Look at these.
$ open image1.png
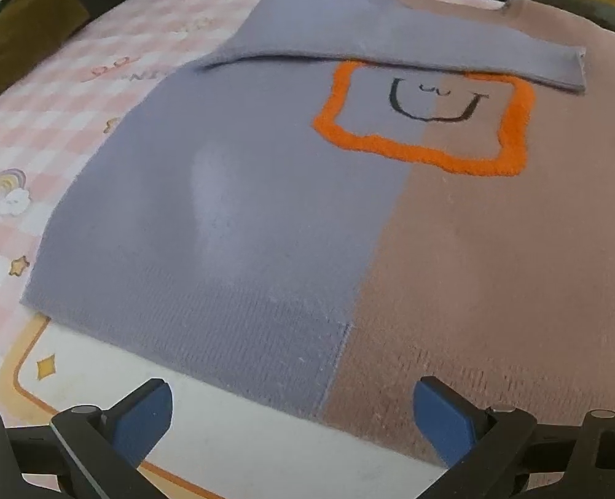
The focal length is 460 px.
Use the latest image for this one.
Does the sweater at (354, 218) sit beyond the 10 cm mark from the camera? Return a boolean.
true

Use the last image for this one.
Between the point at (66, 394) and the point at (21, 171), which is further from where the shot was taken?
the point at (21, 171)

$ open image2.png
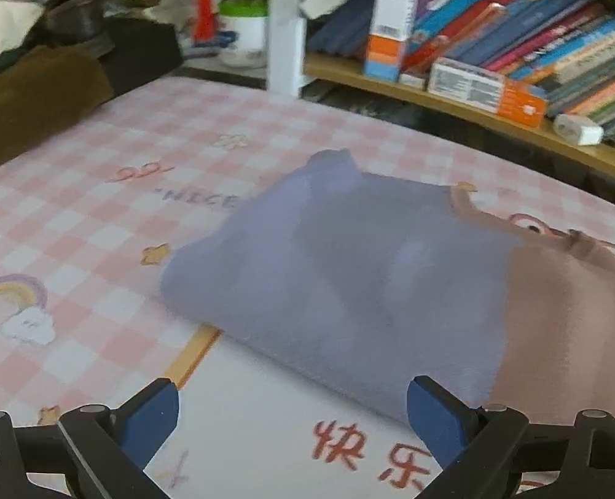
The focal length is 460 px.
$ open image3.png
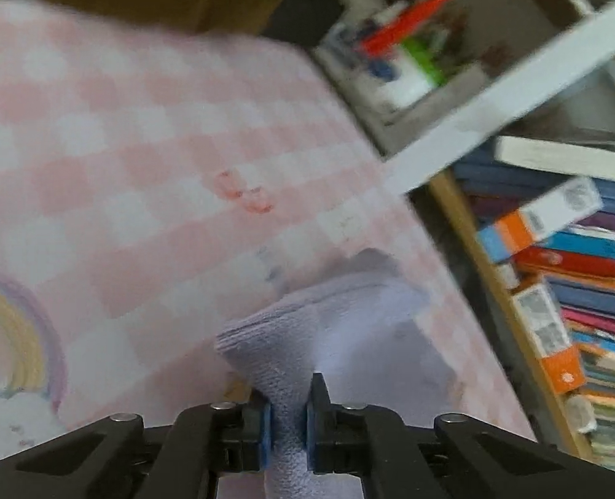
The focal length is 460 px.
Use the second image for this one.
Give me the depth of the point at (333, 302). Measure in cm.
28.5 cm

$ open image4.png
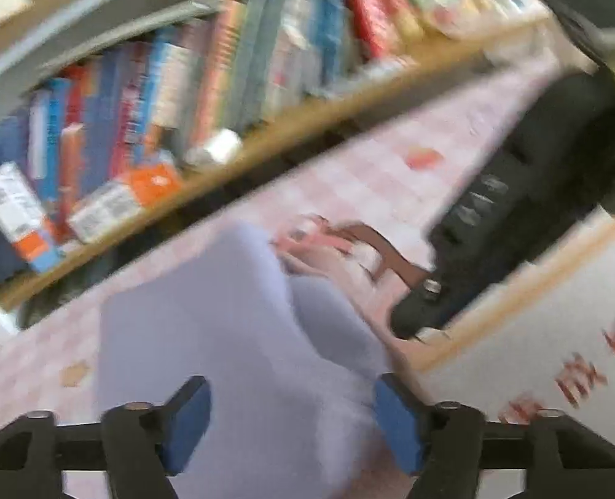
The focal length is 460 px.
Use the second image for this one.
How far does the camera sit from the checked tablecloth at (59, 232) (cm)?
32.8 cm

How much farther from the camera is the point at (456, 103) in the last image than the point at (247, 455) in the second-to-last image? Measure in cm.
42.7 cm

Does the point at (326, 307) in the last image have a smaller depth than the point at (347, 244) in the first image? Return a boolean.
false

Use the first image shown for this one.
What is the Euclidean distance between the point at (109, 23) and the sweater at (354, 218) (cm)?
49.9 cm

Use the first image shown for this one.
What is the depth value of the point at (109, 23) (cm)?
51.9 cm

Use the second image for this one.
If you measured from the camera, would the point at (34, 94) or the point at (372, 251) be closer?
the point at (372, 251)

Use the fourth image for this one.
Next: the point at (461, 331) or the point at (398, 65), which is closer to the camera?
the point at (461, 331)

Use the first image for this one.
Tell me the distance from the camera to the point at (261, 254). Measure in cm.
22.1 cm

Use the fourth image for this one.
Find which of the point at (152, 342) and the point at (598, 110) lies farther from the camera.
the point at (152, 342)

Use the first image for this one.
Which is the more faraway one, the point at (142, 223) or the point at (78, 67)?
the point at (78, 67)

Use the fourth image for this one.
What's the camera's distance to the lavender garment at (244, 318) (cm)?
27.2 cm

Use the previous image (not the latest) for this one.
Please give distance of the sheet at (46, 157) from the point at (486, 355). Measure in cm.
44.1 cm

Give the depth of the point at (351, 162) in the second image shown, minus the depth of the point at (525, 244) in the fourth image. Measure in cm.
23.3 cm

